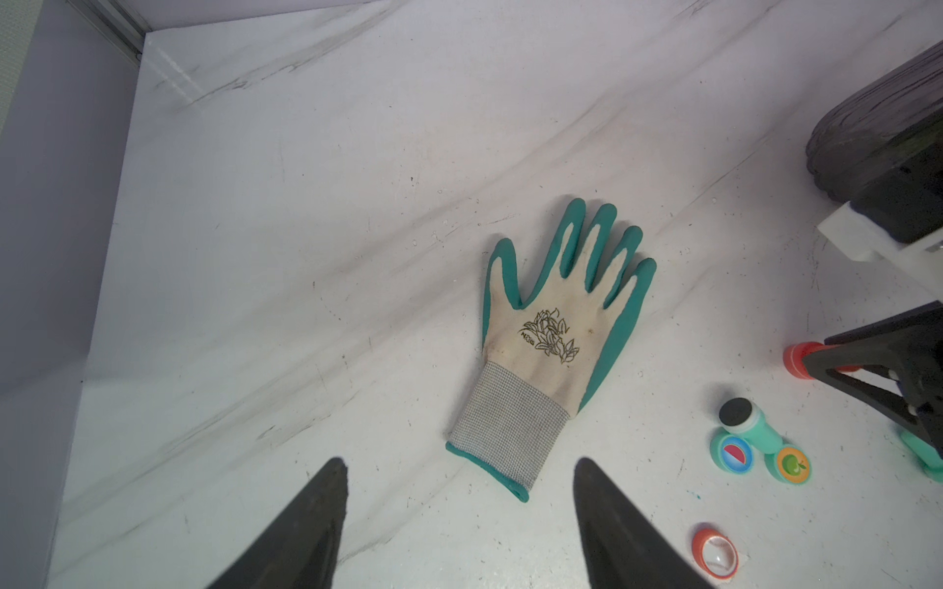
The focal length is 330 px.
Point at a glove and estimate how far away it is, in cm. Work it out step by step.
Position in the image: (555, 340)
Opposite edges: (463, 456), (614, 206)
Span in pixels = √((614 - 463)² + (456 - 206)²) = 292 px
Actual span ≈ 22.4 cm
Distance from the camera = focal length · actual span / span in pixels = 330 · 22.4 / 292 = 25.3 cm
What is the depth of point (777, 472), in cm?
23.7
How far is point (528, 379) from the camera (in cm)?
25.9
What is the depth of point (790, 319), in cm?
27.0
